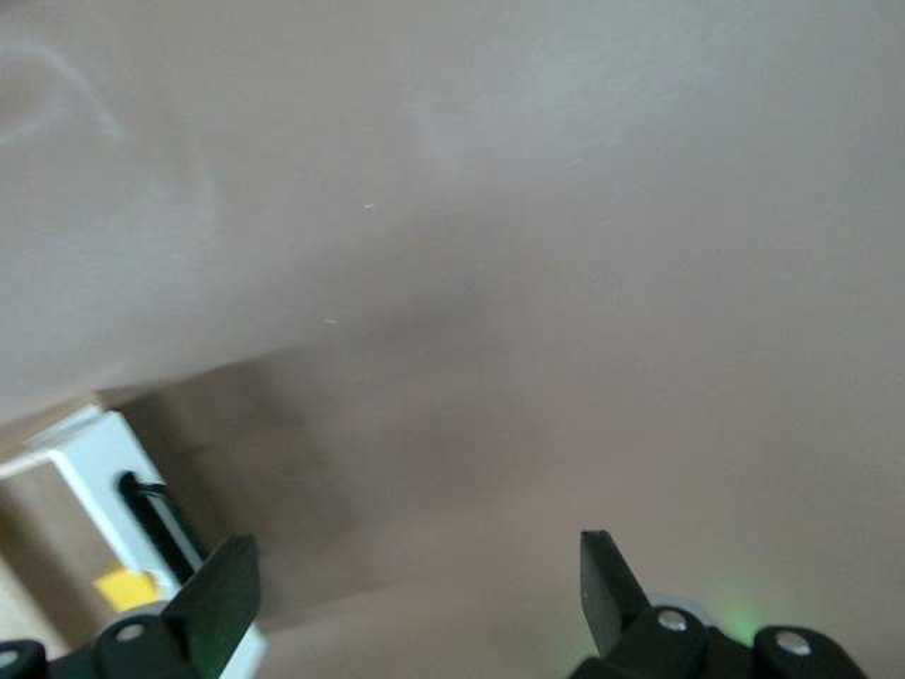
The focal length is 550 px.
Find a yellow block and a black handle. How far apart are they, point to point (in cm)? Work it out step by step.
Yellow block: pixel (126, 586), depth ≈ 53.6 cm
Black handle: pixel (164, 525), depth ≈ 54.6 cm
Gap in the image plane ≈ 6.6 cm
Depth gap = 54.6 - 53.6 = 1.0 cm
Straight-line distance = sqrt(gap in the image plane^2 + depth gap^2) = sqrt(6.6^2 + 1.0^2) = 6.7 cm
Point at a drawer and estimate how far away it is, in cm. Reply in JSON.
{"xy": [71, 461], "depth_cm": 48.1}
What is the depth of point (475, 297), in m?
0.598
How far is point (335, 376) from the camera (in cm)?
64.7
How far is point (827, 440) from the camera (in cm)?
60.8
